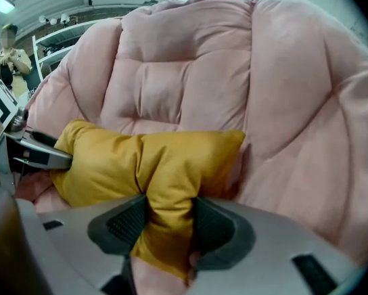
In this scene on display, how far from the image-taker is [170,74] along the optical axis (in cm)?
18.0

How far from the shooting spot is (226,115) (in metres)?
0.14

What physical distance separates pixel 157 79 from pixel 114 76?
0.13m

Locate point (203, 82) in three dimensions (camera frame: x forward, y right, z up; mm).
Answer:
(158, 36, 111)

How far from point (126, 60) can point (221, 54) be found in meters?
0.23

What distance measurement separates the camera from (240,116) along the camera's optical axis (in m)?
0.14

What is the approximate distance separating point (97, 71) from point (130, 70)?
9.9 cm

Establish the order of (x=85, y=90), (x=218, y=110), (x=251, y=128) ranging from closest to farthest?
(x=251, y=128), (x=218, y=110), (x=85, y=90)

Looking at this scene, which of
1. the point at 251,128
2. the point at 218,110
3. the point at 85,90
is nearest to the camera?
the point at 251,128

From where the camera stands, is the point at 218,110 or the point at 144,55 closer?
the point at 218,110

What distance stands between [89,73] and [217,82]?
310 millimetres

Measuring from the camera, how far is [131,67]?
19.0cm

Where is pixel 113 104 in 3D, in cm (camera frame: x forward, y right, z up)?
(20.2, -17.0, 10.5)

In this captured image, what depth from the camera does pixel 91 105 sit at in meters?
0.20

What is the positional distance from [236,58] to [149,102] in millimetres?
188

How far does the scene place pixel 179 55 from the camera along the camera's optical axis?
172 mm

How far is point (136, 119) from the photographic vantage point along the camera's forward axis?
0.22 metres

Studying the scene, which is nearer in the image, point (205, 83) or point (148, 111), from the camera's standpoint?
point (205, 83)

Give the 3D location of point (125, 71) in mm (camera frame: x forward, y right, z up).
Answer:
(190, -138, 185)

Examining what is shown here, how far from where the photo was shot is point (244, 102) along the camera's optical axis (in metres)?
0.14

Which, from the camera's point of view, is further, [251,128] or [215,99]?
[215,99]

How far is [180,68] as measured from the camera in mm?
178

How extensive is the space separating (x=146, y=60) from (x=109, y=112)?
0.16m
